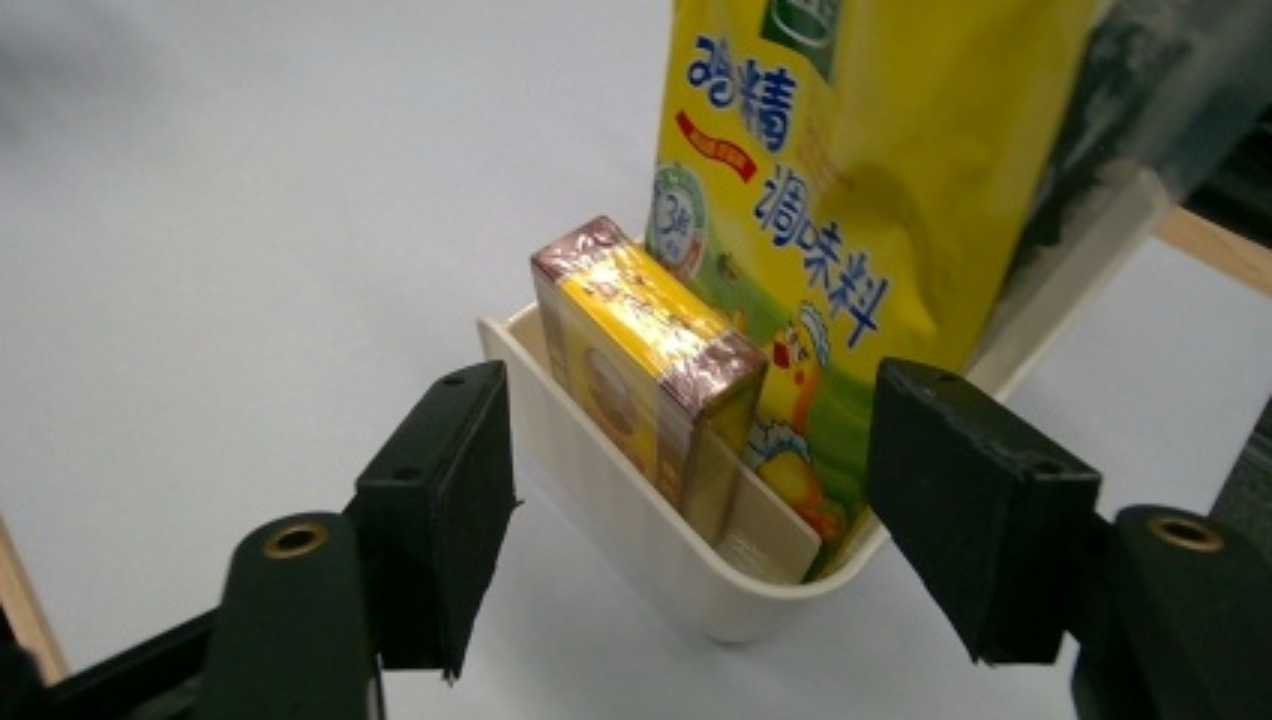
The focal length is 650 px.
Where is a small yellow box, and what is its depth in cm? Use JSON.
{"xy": [655, 367], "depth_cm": 16.0}
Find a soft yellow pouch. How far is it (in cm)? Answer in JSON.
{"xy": [862, 112], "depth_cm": 13.2}
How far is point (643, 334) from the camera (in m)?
0.166
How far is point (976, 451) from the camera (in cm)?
7.5
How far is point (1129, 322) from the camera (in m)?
0.331
